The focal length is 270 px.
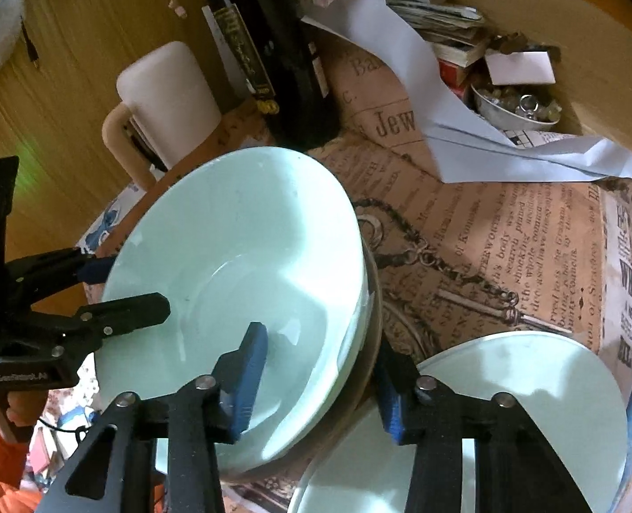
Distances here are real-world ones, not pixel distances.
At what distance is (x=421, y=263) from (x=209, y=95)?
0.817ft

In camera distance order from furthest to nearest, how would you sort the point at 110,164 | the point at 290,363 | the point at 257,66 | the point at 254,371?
the point at 110,164 → the point at 257,66 → the point at 290,363 → the point at 254,371

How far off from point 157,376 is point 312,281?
0.341 ft

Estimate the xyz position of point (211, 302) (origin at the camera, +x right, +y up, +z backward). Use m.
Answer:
(-0.062, -0.027, -0.153)

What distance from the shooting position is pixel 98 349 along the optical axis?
10.0cm

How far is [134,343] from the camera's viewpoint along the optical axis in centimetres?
12.6

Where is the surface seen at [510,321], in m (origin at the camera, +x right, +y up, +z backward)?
(0.118, -0.038, -0.132)

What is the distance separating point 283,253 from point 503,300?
13.8cm

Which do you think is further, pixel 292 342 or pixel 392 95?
pixel 392 95

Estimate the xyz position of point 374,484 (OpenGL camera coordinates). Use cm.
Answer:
(2.6, -9.9, -8.6)

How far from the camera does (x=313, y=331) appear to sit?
126 mm

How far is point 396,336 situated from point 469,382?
5.2 cm

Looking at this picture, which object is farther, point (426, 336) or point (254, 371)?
point (426, 336)

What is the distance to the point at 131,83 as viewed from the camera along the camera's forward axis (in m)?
0.162

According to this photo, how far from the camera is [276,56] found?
17.7 centimetres

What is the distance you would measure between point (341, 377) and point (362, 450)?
50 millimetres

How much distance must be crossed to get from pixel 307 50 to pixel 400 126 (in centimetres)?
10.4

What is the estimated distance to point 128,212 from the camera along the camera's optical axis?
0.234m

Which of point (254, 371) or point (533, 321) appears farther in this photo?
point (533, 321)

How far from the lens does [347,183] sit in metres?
0.213

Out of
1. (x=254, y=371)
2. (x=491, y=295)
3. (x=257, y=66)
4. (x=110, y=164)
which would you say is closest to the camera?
(x=254, y=371)

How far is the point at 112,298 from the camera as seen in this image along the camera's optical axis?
4.89 inches

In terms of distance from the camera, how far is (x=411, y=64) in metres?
0.184
